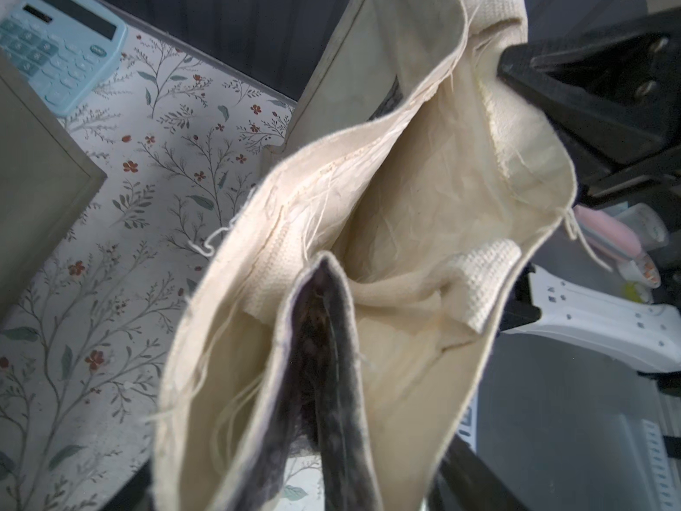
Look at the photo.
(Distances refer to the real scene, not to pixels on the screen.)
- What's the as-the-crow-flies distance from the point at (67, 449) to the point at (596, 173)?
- 42.1 centimeters.
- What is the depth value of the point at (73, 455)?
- 23.0 centimeters.
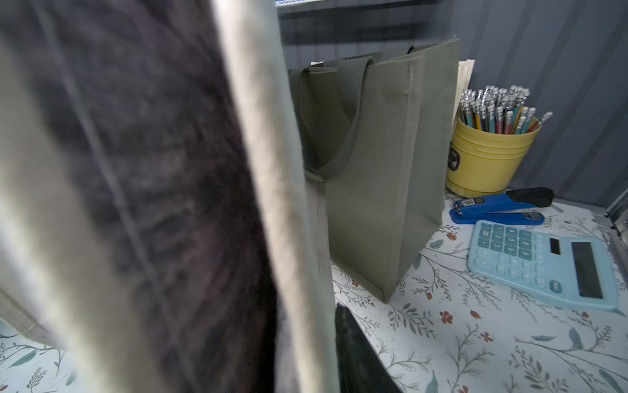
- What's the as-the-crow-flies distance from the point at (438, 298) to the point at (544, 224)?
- 26.7 centimeters.
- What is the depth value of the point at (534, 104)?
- 40.2 centimeters.
